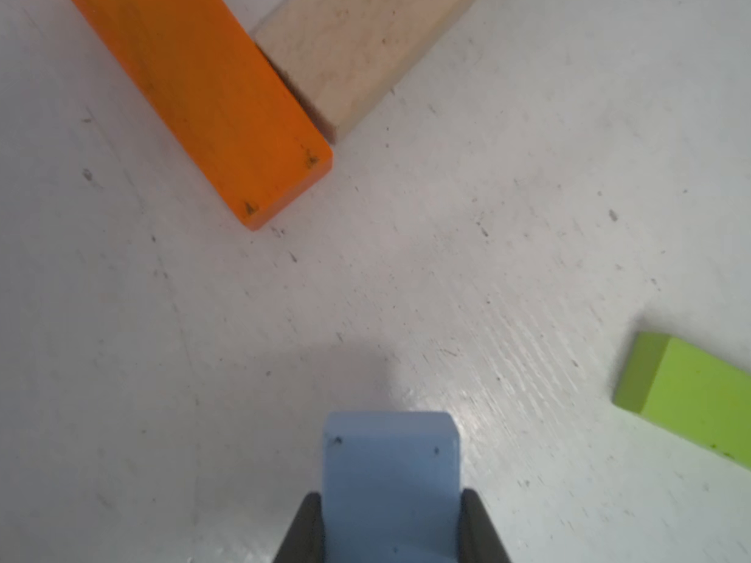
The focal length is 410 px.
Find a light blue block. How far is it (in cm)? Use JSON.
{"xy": [402, 501], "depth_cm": 7.9}
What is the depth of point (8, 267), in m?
0.101
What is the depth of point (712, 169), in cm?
12.9
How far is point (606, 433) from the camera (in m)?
0.125
